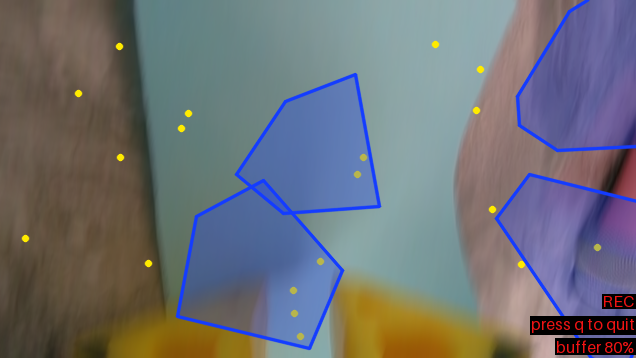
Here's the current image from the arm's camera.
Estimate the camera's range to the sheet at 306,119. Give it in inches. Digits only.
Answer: 3
